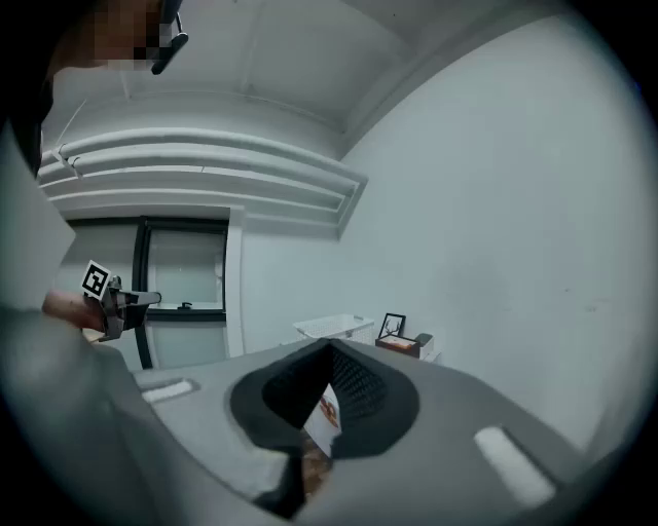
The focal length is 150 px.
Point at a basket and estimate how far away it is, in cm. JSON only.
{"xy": [332, 327], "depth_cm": 88.9}
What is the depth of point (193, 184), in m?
1.02
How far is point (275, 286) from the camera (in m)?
1.29
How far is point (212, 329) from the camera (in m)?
1.23
